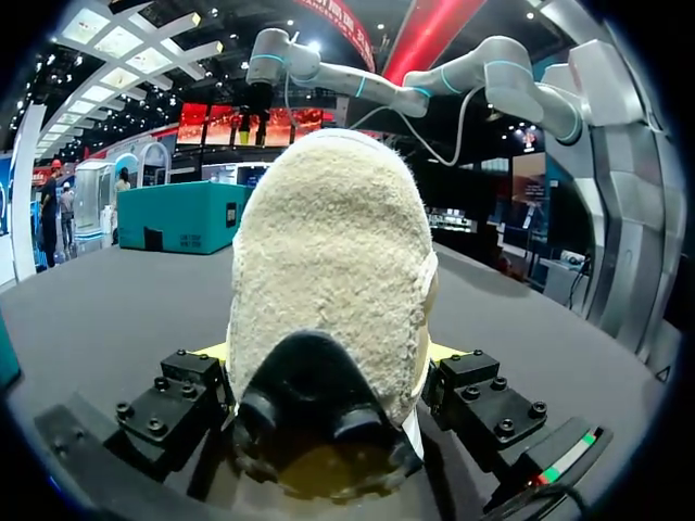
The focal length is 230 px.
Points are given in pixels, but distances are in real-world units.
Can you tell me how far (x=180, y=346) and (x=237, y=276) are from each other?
0.129 metres

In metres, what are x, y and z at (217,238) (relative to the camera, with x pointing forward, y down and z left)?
(0.419, -0.044, 0.248)

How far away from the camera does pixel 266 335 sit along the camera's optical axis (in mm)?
56

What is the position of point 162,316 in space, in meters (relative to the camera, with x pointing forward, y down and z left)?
(0.166, 0.054, 0.169)

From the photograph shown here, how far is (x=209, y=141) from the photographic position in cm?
420.3

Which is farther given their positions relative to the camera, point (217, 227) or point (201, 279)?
point (217, 227)

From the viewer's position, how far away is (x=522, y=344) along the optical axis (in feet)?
0.514

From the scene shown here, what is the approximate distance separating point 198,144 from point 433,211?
5166mm

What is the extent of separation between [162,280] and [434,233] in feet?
8.170

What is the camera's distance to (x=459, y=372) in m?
0.062

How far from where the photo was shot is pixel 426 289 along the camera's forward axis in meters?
0.062

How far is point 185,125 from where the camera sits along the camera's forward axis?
3904 millimetres

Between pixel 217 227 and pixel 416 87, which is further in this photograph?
pixel 416 87

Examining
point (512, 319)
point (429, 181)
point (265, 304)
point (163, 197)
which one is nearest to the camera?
point (265, 304)

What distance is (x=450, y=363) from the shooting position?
0.230 feet

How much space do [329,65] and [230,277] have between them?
2.263ft

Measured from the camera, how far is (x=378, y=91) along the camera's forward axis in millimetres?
578

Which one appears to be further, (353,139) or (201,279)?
(201,279)

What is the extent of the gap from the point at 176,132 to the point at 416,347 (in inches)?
250.80

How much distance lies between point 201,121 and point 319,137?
240.25 inches

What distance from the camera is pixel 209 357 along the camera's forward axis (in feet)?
0.229

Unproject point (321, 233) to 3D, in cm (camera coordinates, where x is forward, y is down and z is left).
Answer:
(6.0, -0.7, 0.5)

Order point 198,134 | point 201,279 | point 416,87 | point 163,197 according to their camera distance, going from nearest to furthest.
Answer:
point 201,279 → point 163,197 → point 416,87 → point 198,134
